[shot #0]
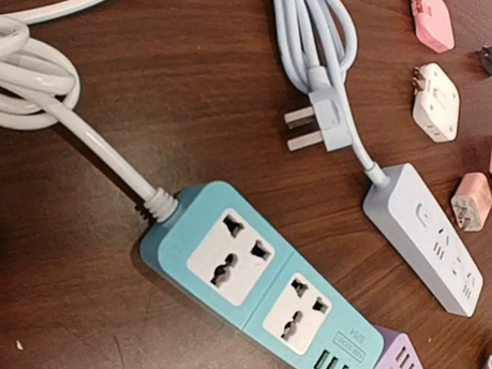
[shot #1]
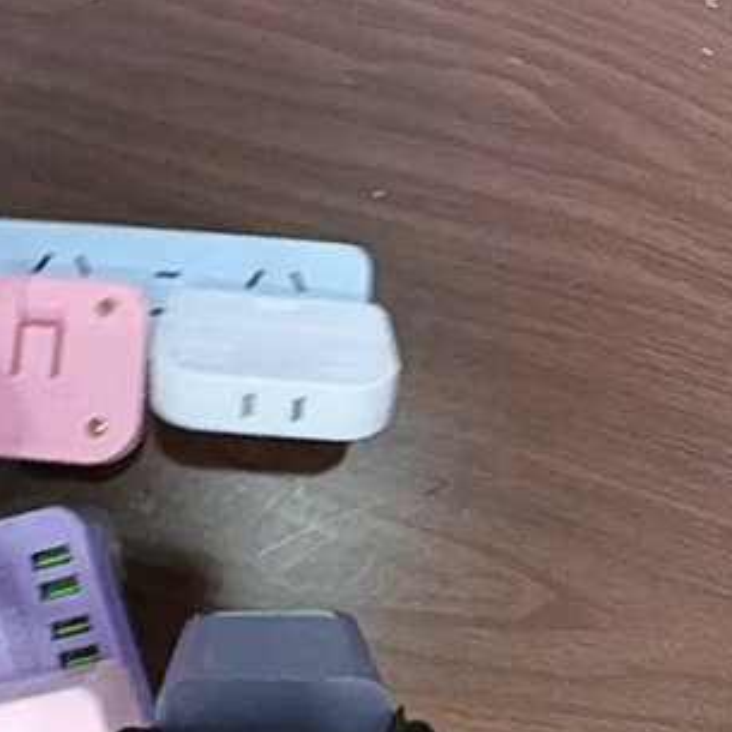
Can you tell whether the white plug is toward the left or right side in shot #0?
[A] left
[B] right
[B]

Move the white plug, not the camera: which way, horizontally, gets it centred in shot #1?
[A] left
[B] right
[B]

